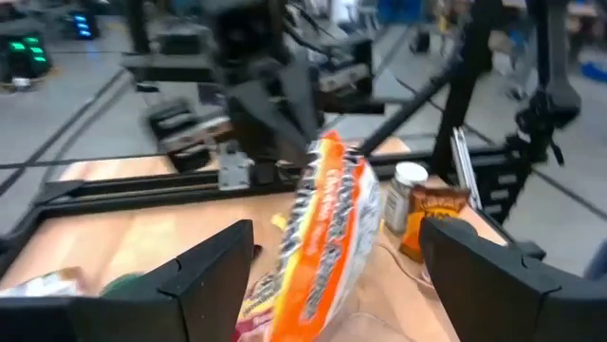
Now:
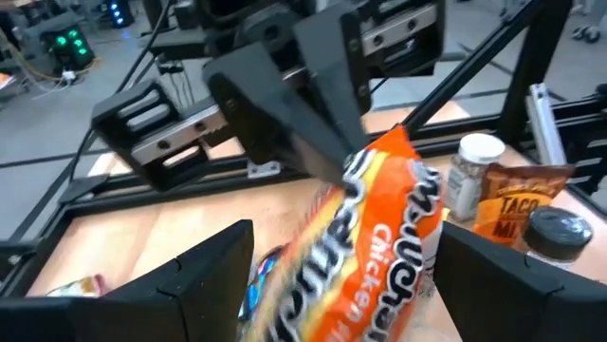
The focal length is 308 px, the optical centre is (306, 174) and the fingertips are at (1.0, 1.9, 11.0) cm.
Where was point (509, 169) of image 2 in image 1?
[428, 190]
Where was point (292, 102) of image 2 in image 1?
[277, 116]
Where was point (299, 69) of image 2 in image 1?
[280, 97]
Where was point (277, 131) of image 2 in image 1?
[265, 134]
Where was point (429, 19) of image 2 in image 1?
[363, 73]
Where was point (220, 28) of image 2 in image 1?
[227, 66]
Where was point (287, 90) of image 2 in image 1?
[274, 109]
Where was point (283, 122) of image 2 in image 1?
[271, 127]
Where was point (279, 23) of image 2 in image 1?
[269, 68]
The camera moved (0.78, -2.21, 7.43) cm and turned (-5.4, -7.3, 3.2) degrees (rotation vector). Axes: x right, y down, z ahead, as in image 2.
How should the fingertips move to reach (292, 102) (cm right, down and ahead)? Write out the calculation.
Same point in image 1: (277, 116)
Lens distortion: small, but the point shifts too little to triangulate reliably
Depth ~ 10.8 cm
Right of the camera = (x - centre x) * depth / focal length = (292 - 306) * 10.8 / 308 = -0.5 cm
Down from the camera = (y - centre y) * depth / focal length = (102 - 174) * 10.8 / 308 = -2.5 cm
From the fingertips = (right, down, depth) - fingertips = (-0.5, -2.5, 10.8) - (1.0, 1.9, 11.0) = (-1.5, -4.4, -0.2) cm
Between the fingers? no
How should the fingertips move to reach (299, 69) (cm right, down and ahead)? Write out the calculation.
Same point in image 1: (280, 97)
Lens distortion: small
Without the rotation = (280, 97) rotated by (5.4, 7.3, -3.2) degrees = (314, 66)
Parallax in x = 314 - 299 = 15 px
Pixels from centre = 314 - 306 = 8 px
Depth = (focal length * move right - pixels from centre * move ahead) / parallax = (308 * 0.78 - 8 * 7.43) / 15 = (240.24 - 59.44) / 15 = 180.8 / 15 = 12.1 cm
Right of the camera = (x - centre x) * depth / focal length = (299 - 306) * 12.1 / 308 = -0.3 cm
Down from the camera = (y - centre y) * depth / focal length = (69 - 174) * 12.1 / 308 = -4.1 cm
From the fingertips = (right, down, depth) - fingertips = (-0.3, -4.1, 12.1) - (1.0, 1.9, 11.0) = (-1.3, -6.0, 1.1) cm
Between the fingers? no
